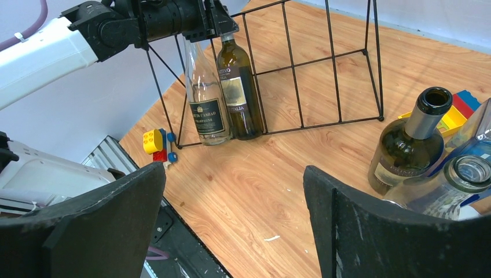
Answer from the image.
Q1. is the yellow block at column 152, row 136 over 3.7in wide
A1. No.

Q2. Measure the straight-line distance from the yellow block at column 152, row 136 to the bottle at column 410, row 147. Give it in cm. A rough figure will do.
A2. About 54cm.

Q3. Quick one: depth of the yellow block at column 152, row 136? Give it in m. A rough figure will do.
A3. About 0.63m.

